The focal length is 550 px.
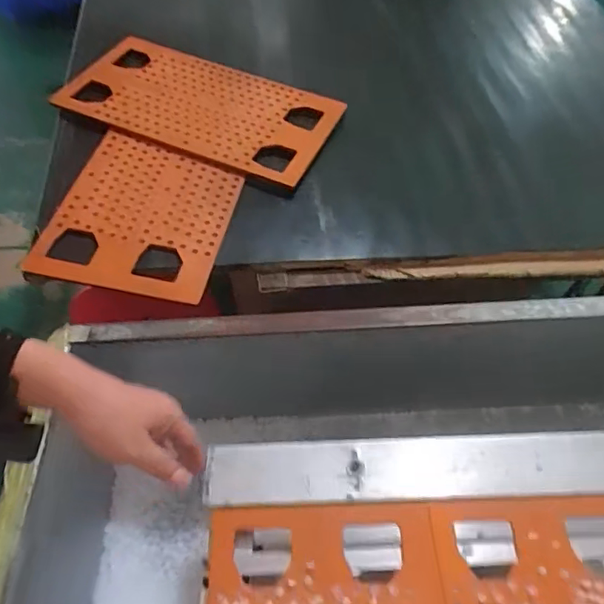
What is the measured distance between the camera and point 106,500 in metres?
0.729

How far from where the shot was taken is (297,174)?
0.811m

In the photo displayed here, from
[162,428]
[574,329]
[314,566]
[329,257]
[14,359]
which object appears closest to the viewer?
[14,359]

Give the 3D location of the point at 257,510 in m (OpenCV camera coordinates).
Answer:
(-0.049, 0.227, 0.596)

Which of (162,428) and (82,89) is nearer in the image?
(162,428)

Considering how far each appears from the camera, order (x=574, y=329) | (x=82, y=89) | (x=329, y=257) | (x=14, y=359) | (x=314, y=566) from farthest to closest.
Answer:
1. (x=82, y=89)
2. (x=329, y=257)
3. (x=574, y=329)
4. (x=314, y=566)
5. (x=14, y=359)

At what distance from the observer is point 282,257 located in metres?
0.746

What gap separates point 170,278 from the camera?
70.6cm

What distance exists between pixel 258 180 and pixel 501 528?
0.552 metres

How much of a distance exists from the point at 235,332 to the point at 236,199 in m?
0.252

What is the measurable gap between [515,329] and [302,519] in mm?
326

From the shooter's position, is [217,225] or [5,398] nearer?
[5,398]

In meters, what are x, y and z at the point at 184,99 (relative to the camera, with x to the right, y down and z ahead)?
(-0.193, -0.332, 0.896)

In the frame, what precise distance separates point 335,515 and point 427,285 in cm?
33.8

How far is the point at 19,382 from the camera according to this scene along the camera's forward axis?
0.401 metres

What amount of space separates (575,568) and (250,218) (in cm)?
56.8

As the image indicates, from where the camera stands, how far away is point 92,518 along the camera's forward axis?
27.94 inches

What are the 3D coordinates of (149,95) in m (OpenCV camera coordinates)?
(-0.248, -0.336, 0.889)

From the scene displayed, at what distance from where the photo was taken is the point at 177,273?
711 mm

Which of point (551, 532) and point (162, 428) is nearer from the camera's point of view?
point (162, 428)

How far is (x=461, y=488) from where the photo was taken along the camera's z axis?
0.598 metres

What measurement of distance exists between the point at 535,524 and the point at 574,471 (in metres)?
0.079

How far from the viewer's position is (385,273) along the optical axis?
0.762 metres
